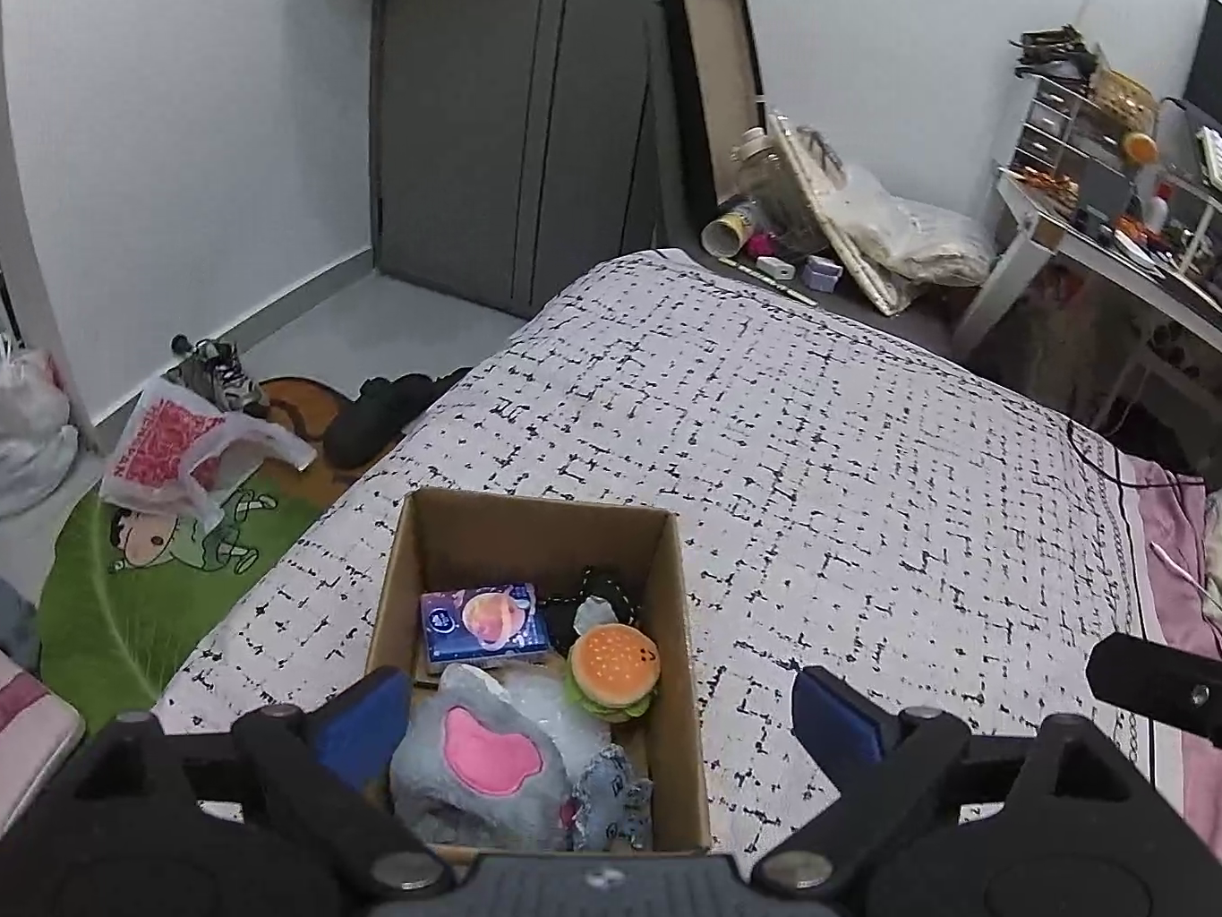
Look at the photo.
Input: The burger plush at (615, 664) is how far from the camera (inches)? Roughly is fine.
Output: Approximately 14 inches.
Input: The burger plush at (615, 664): how wide (inches)? Roughly is fine.
Output: Approximately 2 inches.
Input: Which one is more in the foreground, the open brown cardboard box at (672, 600) or the white black-flecked bedspread at (832, 473)?
Output: The open brown cardboard box.
